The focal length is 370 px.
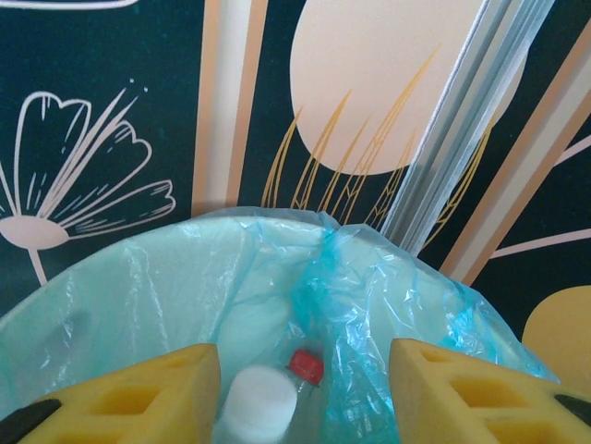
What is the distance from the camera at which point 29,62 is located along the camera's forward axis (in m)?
0.203

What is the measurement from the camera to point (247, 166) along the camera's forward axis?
31.8cm

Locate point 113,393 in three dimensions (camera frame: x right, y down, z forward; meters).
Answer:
(-0.035, 0.032, 0.069)

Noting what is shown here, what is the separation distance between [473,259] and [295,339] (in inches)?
10.10

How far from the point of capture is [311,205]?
1.273 feet

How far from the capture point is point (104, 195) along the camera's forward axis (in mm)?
272

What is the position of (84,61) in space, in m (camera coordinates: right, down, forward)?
(-0.125, -0.097, 0.215)

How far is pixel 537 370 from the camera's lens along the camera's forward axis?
0.180 meters

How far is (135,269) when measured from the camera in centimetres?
19.9

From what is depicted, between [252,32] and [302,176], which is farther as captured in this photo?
[302,176]

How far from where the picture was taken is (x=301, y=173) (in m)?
0.352

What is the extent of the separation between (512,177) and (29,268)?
1.449ft

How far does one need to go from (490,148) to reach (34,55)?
392 millimetres

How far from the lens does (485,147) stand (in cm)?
38.3

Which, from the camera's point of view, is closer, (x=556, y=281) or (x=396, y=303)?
(x=396, y=303)

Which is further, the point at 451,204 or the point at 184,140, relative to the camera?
the point at 451,204

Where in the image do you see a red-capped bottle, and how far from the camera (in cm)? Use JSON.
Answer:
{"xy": [307, 367], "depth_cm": 24.9}

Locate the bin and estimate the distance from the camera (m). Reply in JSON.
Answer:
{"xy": [176, 277], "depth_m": 0.216}

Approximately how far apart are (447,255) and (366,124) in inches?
7.83
